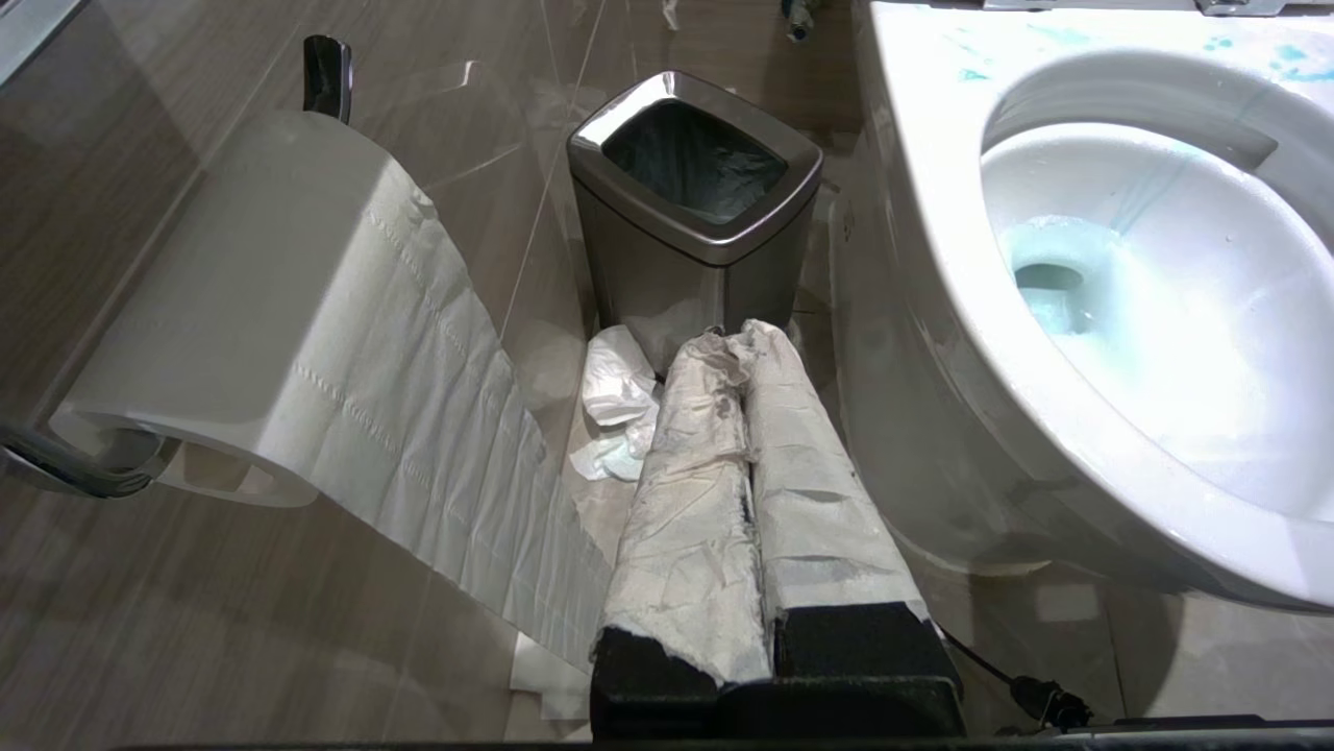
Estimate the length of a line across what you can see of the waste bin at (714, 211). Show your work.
Actual span ≈ 24.0 cm
Edges: (585, 238), (816, 191)
Span in the image = √((816 - 585)² + (238 - 191)²) = 236 px
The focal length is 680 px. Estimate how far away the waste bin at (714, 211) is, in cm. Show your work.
Depth = focal length × actual span / span in the image = 680 × 24.0 / 236 = 69.2 cm
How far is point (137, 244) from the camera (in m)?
0.228
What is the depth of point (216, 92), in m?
0.254
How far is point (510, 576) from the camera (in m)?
0.318
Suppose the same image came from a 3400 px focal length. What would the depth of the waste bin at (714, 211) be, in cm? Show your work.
Depth = focal length × actual span / span in the image = 3400 × 24.0 / 236 = 345.8 cm
